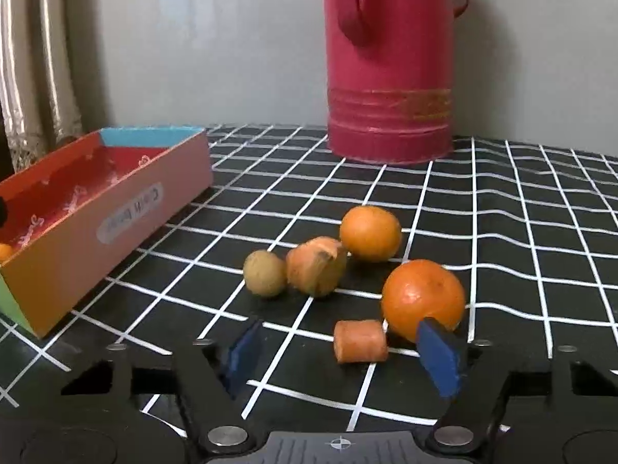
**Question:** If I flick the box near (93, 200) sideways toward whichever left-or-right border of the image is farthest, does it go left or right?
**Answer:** right

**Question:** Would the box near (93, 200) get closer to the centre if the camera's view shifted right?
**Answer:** no

